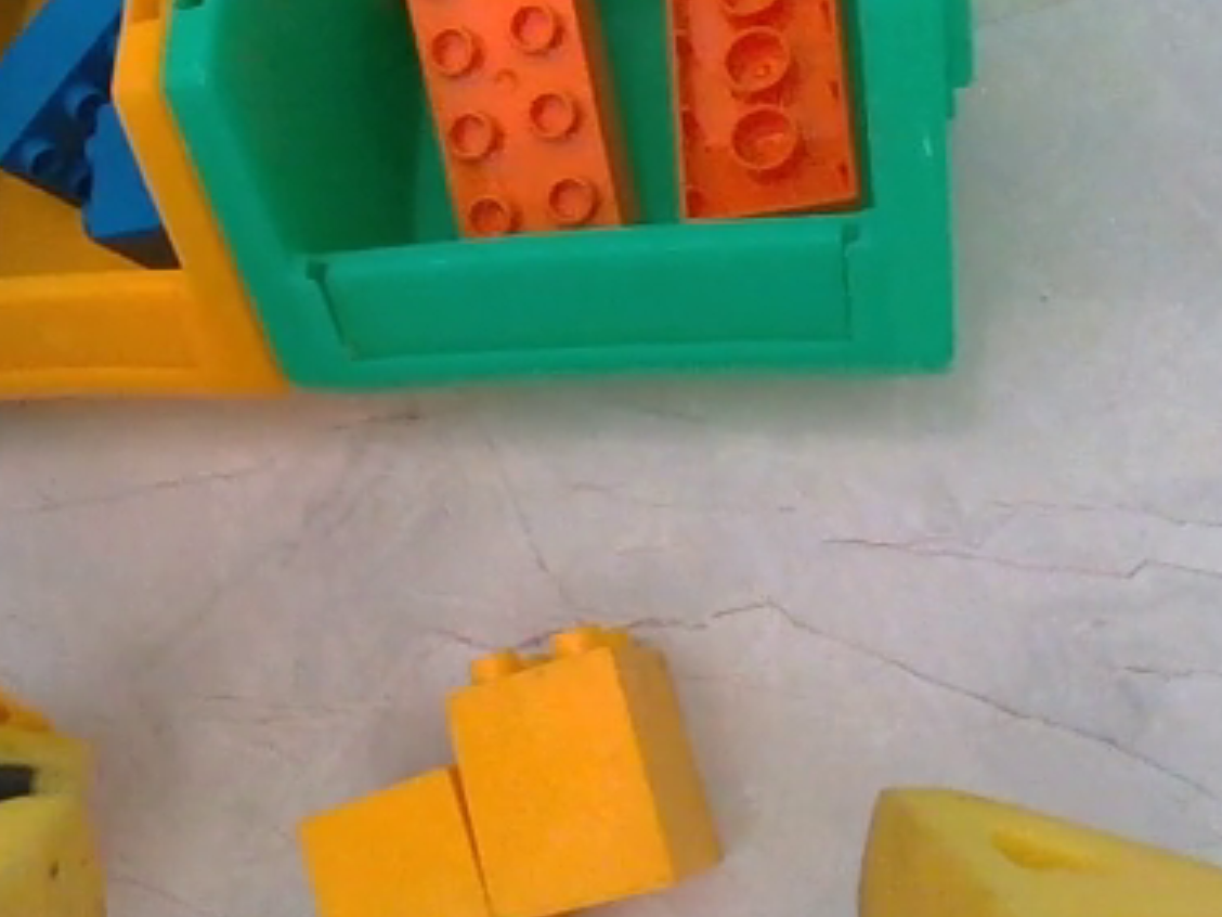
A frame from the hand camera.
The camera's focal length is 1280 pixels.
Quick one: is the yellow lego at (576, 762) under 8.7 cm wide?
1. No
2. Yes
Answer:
2
